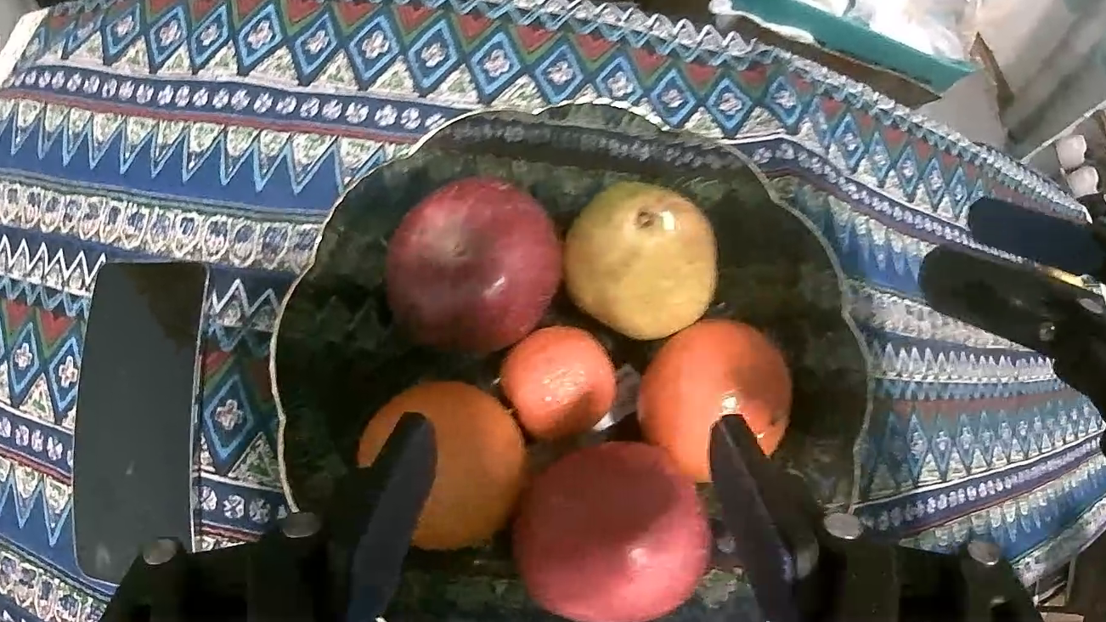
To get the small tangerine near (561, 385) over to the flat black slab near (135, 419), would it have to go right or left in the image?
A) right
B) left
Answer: B
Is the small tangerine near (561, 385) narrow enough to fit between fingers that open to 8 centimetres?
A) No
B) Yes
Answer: B
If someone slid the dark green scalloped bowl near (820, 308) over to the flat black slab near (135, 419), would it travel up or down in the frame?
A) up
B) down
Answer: B
